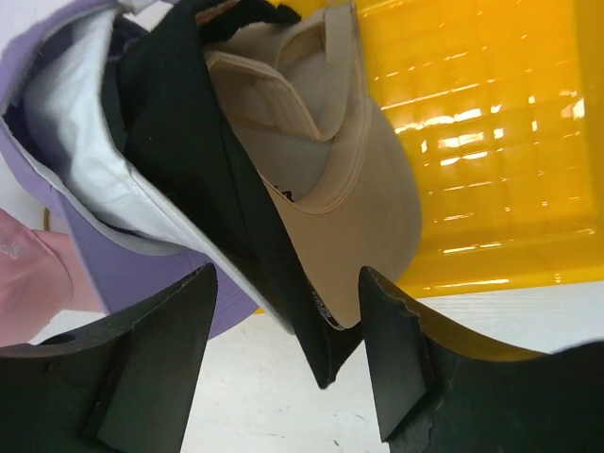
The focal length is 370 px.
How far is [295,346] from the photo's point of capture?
393mm

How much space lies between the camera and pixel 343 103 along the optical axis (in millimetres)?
266

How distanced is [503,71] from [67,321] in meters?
0.564

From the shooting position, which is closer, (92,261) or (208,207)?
(208,207)

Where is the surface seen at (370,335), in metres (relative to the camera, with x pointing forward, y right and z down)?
(0.125, 0.023, 0.035)

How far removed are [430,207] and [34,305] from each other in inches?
13.32

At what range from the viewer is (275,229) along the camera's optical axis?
15.7 centimetres

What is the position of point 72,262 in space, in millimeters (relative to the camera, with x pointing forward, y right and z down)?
(320, -201, 27)

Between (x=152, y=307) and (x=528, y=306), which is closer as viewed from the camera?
(x=152, y=307)

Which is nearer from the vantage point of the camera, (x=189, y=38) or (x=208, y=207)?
(x=189, y=38)

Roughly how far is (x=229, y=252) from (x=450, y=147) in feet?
0.696

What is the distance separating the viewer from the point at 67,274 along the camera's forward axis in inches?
12.63

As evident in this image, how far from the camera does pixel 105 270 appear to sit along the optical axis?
0.711 ft

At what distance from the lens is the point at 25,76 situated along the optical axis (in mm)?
193

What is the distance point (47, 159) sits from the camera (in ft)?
0.738

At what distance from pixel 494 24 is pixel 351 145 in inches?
5.62

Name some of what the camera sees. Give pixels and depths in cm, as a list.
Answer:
- white cap (76, 160): 20.9 cm
- black cap (190, 142): 16.7 cm

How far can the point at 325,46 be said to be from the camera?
26.5 centimetres
